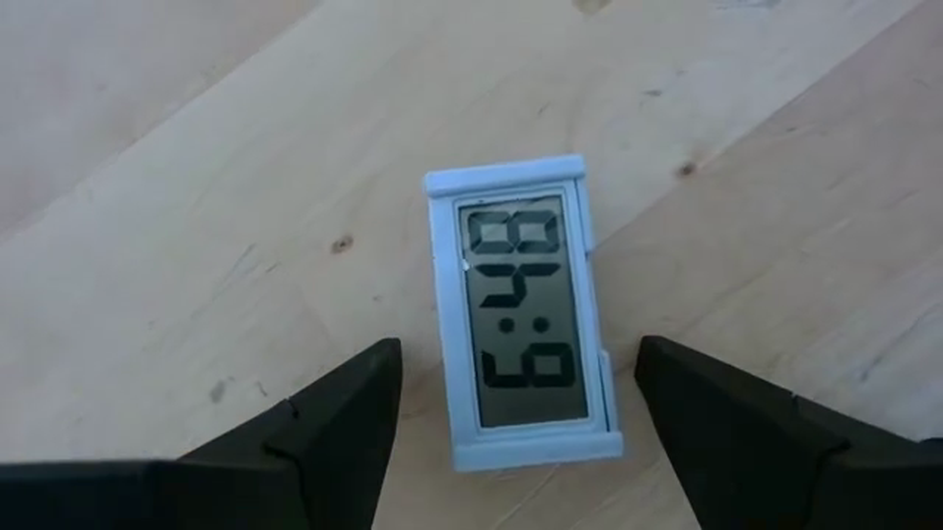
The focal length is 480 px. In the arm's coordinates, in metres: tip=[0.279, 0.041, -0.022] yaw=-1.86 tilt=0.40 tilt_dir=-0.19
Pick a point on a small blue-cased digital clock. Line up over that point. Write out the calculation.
Small blue-cased digital clock: at (528, 370)
Where the gripper would land: (519, 353)
Error right in the image ≈ 0.001 m
Error up in the image ≈ -0.002 m
Image right, in the arm's axes = (cos(yaw), sin(yaw)) = (cos(-1.86), sin(-1.86)) = (-0.285, -0.958)
Image up, in the arm's axes = (-sin(yaw), cos(yaw)) = (0.958, -0.285)
Move = error right × image right + error up × image up = 0.001 × (-0.285, -0.958) + (-0.002) × (0.958, -0.285) = (-0.002, 0.000) m
Goal = tip + move = (0.279, 0.041) + (-0.002, 0.000) = (0.277, 0.041) m
Length of the move = √((-0.002)² + 0.000²) = 0.002 m
Already lined up (within 0.02 m)? 0.002 < 0.02, so yes
